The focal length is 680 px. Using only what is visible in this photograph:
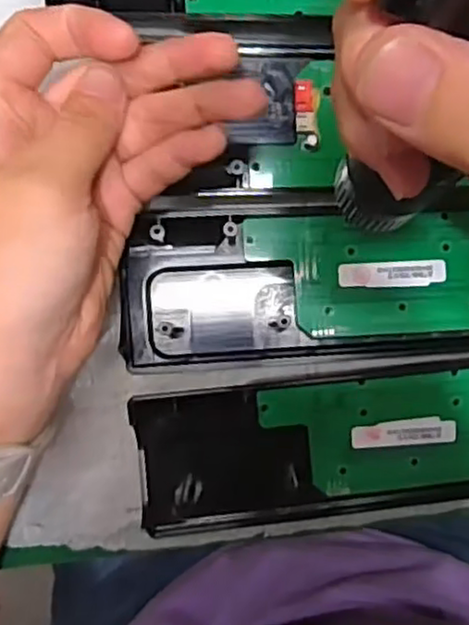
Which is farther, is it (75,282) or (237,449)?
(237,449)

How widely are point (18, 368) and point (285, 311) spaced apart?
121 mm

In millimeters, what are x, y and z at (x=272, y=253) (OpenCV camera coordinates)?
(18, -26, 306)

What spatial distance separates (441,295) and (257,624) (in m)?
0.221

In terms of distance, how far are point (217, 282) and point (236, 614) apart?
208 millimetres

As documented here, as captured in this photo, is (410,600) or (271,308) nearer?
(271,308)

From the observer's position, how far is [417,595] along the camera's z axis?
40.4cm

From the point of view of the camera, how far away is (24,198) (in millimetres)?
223

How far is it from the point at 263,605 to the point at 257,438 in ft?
0.459

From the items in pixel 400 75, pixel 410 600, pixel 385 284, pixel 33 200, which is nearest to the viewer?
pixel 400 75

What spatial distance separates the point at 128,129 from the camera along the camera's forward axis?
0.259m

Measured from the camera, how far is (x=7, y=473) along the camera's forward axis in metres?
0.257

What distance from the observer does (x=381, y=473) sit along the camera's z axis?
30.9cm

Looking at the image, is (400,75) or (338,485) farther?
(338,485)

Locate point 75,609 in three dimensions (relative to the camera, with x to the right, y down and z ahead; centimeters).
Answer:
(-11.7, 22.3, 52.1)

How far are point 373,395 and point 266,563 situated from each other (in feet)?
0.599

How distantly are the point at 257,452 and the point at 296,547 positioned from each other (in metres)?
0.163

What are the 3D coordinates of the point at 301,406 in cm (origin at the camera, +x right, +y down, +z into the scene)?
(3.1, 4.3, 30.7)

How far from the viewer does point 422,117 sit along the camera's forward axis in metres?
0.123

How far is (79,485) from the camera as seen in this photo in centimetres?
31.8

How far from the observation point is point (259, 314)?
1.026 feet

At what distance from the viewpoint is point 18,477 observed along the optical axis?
0.860 ft

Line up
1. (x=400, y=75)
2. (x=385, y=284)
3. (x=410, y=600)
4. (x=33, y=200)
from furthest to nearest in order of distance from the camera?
(x=410, y=600) > (x=385, y=284) > (x=33, y=200) > (x=400, y=75)
